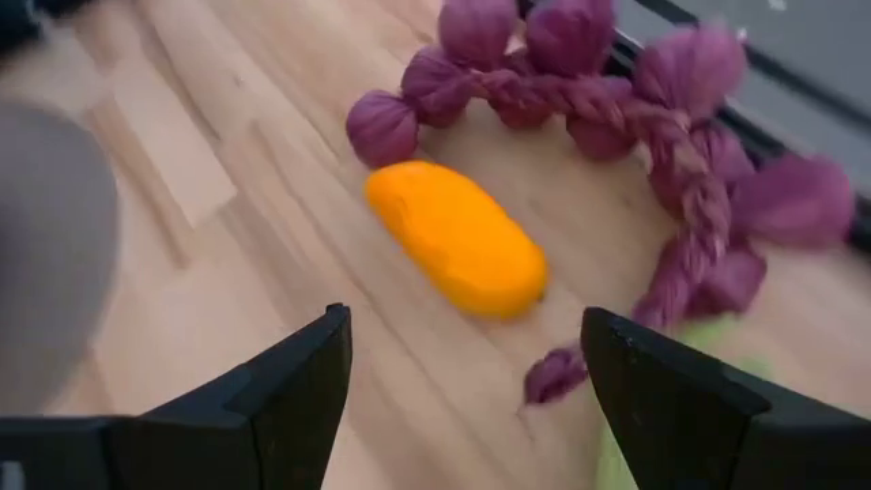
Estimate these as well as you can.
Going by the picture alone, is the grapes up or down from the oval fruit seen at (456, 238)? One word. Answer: up
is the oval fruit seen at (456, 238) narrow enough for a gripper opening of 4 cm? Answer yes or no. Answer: no
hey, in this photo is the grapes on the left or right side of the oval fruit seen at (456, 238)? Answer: right
